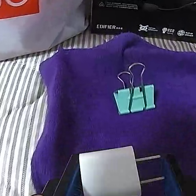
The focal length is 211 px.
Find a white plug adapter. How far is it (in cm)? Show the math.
Pixel: (109, 175)
Edge pixels: (81, 180), (137, 171)
Apparent span = √((137 - 81)² + (180 - 171)²) = 57 px
True span ≈ 2.8 cm
Distance from the camera = focal length · true span / apparent span = 211 · 2.8 / 57 = 10.4 cm
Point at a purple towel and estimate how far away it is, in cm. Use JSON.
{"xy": [195, 139], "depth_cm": 21.9}
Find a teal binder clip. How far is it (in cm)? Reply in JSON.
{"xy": [135, 100], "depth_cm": 22.4}
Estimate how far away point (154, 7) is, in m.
0.279
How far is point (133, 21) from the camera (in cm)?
29.6
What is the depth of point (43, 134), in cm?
17.2
